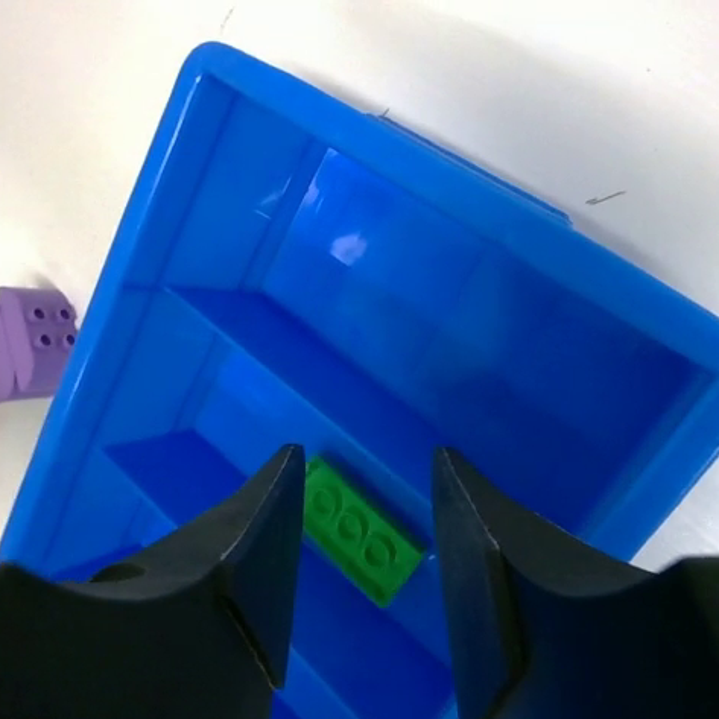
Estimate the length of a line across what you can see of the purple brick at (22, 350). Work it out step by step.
True size: about 6.2 cm
Opposite edges: (22, 289), (22, 397)
Apparent size = 397 - 289 = 108 px
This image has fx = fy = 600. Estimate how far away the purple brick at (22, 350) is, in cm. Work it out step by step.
Depth = focal length * true size / apparent size = 600 * 6.2 / 108 = 34.4 cm
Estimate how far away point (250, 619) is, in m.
0.081
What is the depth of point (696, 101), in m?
0.202
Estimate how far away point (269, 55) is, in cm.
28.3
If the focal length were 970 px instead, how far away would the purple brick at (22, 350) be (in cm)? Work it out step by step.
Depth = focal length * true size / apparent size = 970 * 6.2 / 108 = 55.7 cm
